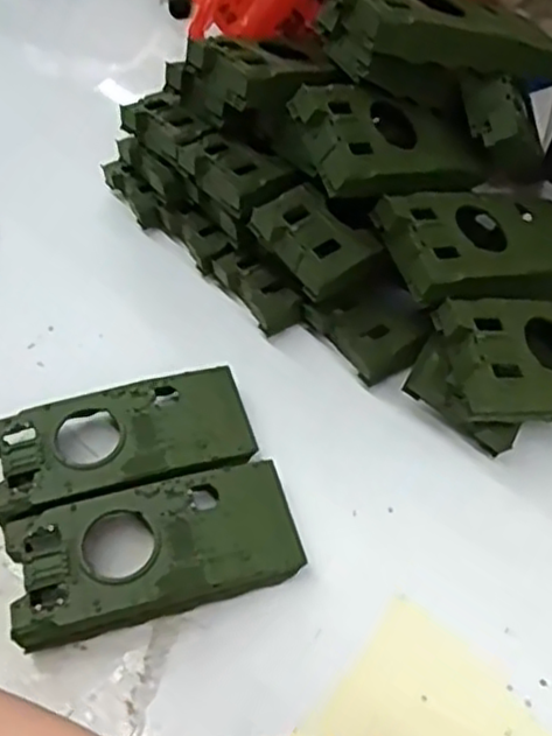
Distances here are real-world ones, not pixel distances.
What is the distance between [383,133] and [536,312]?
0.096m

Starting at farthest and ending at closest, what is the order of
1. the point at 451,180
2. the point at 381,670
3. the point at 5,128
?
the point at 5,128 > the point at 451,180 > the point at 381,670

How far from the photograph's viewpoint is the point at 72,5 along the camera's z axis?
599 millimetres

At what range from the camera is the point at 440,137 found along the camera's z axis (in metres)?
0.346

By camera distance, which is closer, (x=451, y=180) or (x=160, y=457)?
(x=160, y=457)

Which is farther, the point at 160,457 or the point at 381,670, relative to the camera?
the point at 160,457

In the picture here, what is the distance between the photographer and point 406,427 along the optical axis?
33.4 centimetres

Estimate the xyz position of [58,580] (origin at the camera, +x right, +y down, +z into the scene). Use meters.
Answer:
(-0.077, 0.075, 0.280)

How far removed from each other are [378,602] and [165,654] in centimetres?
7.9

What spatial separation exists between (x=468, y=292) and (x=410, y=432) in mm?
65

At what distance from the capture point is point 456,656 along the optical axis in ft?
0.924

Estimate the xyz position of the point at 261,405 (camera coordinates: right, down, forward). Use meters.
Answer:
(-0.006, 0.016, 0.331)

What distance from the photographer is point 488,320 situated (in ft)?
0.997

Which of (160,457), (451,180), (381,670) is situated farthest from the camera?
(451,180)

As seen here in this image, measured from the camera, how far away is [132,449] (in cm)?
31.2

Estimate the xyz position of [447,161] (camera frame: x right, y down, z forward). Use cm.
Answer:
(7.5, -9.1, 34.3)

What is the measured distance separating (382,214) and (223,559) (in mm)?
150

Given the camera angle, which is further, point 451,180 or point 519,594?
point 451,180

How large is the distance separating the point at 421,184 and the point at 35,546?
0.212m

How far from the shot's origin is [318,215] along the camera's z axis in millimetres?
331

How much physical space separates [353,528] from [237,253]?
0.455 feet

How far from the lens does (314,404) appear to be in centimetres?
33.7

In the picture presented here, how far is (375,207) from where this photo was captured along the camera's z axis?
1.069 ft
